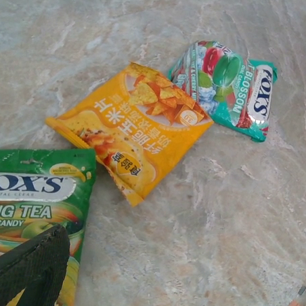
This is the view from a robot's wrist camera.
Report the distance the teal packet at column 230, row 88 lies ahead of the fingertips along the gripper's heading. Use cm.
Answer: 26.8 centimeters.
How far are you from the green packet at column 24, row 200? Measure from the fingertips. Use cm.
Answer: 18.9 centimeters.
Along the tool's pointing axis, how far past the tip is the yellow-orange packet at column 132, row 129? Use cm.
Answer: 19.9 centimeters.
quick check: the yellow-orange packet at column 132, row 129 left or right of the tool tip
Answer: Left.
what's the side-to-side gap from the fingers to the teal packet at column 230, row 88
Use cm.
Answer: 4.7 centimeters to the right.
